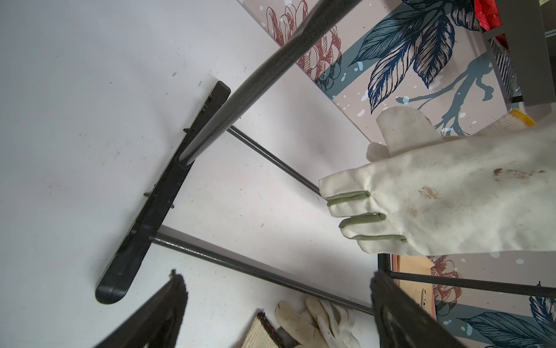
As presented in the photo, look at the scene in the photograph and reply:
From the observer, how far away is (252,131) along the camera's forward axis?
38.2 centimetres

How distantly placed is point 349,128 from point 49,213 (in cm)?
66.6

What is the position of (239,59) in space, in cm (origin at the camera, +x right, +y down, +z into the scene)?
(-7.9, -21.6, 40.9)

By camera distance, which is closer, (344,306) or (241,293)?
(241,293)

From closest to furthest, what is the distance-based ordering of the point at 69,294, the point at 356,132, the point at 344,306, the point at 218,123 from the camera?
1. the point at 218,123
2. the point at 69,294
3. the point at 344,306
4. the point at 356,132

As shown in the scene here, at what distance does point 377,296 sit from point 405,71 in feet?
2.115

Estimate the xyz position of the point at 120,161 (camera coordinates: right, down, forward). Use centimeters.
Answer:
(-19.3, -0.9, 24.0)

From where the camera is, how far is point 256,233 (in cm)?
33.2

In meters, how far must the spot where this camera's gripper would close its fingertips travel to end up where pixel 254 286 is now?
0.244

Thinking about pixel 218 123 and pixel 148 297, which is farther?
pixel 148 297

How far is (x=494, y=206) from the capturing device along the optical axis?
0.605 feet

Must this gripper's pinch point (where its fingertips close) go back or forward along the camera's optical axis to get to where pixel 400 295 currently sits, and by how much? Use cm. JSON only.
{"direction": "back", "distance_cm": 1.7}

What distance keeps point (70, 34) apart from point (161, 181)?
201mm

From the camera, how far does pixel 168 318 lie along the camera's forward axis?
0.080 meters

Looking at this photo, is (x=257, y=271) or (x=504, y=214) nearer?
(x=504, y=214)

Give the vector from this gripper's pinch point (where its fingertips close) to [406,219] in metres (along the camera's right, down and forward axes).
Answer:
(0.146, 0.002, 0.125)

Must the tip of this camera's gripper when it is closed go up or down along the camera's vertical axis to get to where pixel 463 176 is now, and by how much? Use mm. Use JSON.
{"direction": "up", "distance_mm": 45}

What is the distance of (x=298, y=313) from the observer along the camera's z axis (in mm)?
344

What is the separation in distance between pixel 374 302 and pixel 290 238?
29.1 cm

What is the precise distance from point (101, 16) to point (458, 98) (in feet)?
2.783

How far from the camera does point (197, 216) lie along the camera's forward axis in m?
0.280

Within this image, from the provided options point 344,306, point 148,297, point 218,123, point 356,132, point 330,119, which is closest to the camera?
point 218,123

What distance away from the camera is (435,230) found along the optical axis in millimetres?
211

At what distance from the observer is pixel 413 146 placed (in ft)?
0.696

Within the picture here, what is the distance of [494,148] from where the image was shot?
7.00 inches

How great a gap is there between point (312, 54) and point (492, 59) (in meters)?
0.374

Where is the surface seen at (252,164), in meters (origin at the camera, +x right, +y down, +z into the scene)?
(-0.046, -0.010, 0.363)
